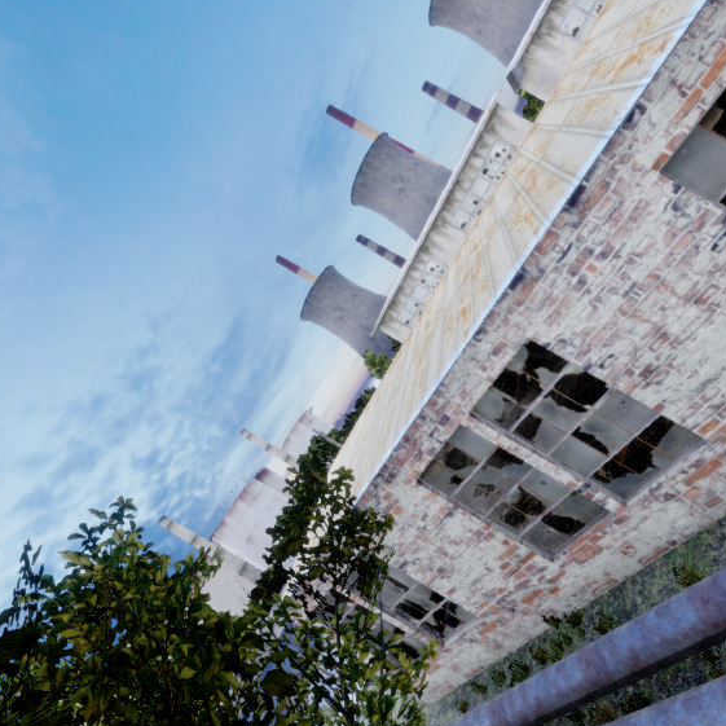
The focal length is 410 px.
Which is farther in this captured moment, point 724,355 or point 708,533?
point 708,533

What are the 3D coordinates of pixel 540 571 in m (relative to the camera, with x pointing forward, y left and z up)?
(8.23, -3.59, -4.18)

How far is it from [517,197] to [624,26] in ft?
9.20

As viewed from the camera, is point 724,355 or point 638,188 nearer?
point 638,188

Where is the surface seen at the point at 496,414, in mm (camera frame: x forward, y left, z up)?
(19788, -6508, -2485)

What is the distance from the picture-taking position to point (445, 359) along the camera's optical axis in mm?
7092

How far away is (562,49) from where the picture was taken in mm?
21203

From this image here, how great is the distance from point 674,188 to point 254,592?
155 feet

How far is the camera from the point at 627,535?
7211mm

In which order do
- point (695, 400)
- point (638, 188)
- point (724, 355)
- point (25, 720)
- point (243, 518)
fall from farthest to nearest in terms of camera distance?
1. point (243, 518)
2. point (695, 400)
3. point (724, 355)
4. point (638, 188)
5. point (25, 720)

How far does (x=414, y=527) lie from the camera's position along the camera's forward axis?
28.8ft

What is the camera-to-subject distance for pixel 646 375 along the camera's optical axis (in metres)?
5.88

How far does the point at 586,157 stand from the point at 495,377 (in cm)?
329

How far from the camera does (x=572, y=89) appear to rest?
24.7 ft

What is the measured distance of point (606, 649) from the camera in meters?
5.69

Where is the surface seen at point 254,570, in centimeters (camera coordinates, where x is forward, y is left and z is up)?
(7024, 1785, -3447)

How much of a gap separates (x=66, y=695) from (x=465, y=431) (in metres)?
8.95

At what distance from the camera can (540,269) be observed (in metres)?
5.69

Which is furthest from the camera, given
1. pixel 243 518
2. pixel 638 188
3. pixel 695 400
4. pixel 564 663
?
pixel 243 518

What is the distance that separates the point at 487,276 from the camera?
705cm

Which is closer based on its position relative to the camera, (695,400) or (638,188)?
(638,188)

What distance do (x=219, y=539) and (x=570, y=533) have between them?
3116 inches

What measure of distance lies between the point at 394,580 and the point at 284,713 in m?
20.3
